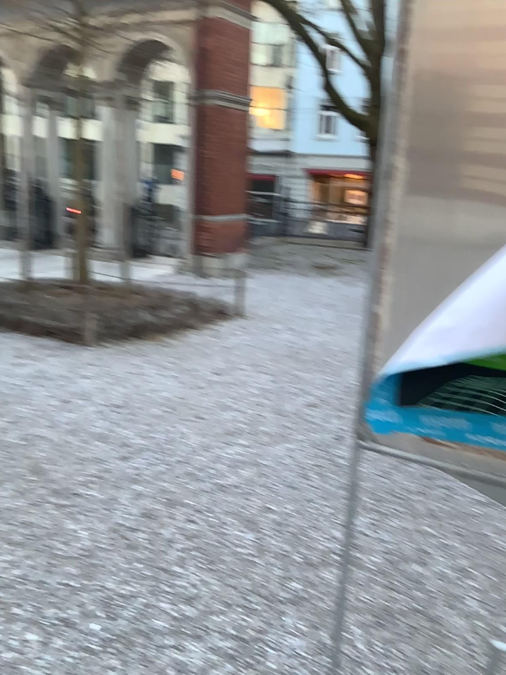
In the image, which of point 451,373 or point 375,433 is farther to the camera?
point 375,433

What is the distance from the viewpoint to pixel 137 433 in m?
4.18

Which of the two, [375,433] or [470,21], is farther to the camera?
[375,433]

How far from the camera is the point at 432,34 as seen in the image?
1.32m

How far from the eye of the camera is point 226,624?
2380 millimetres

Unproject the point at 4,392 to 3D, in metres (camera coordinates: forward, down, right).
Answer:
(4.92, 0.40, -1.80)

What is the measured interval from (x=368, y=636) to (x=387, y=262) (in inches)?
59.4

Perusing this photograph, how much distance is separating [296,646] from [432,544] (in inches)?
38.5

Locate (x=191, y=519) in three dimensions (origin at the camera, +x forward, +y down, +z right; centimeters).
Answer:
(314, 85, -29)

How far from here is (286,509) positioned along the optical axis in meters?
3.28

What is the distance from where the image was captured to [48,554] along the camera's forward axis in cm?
279

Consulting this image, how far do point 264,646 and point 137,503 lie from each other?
3.89 ft

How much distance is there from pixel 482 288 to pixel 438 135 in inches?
13.3

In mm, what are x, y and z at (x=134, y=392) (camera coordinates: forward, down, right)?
(4985, 407, -872)

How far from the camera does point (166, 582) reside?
2.62 metres

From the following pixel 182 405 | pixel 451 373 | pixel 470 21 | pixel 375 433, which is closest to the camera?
pixel 470 21

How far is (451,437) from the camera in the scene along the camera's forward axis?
147cm

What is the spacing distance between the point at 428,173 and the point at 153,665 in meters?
1.73

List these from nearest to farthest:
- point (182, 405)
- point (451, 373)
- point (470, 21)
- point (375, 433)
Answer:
point (470, 21) → point (451, 373) → point (375, 433) → point (182, 405)

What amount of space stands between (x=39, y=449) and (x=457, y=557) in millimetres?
2352

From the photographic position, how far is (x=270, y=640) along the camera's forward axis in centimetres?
230

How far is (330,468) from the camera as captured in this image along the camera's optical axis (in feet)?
12.5
